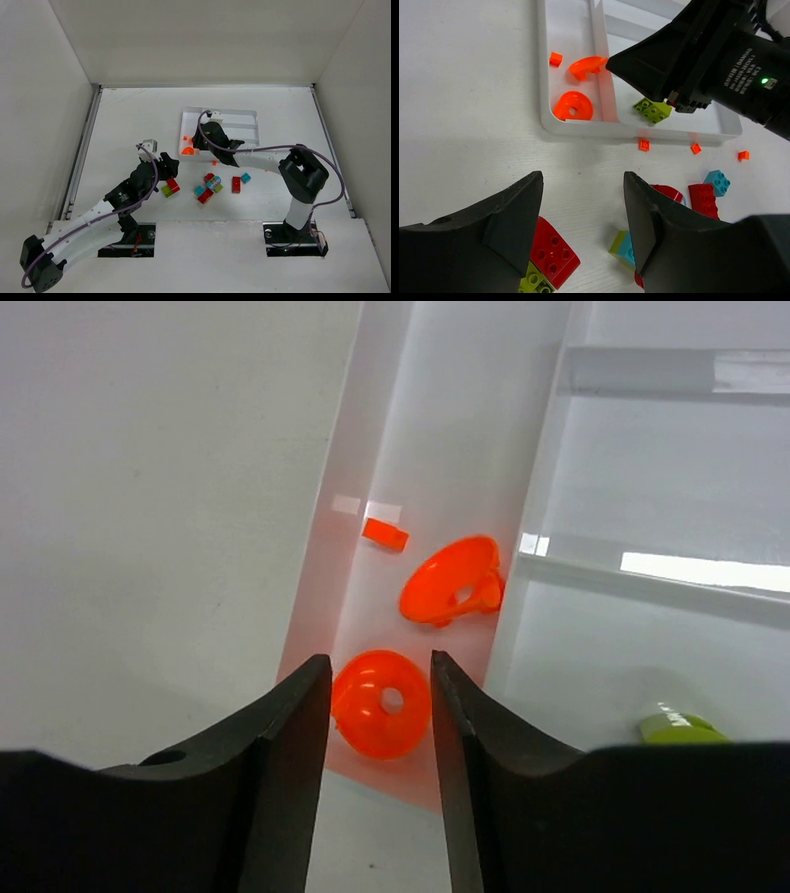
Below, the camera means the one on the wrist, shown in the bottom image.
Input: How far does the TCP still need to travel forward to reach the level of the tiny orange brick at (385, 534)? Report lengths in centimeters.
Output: 8.6
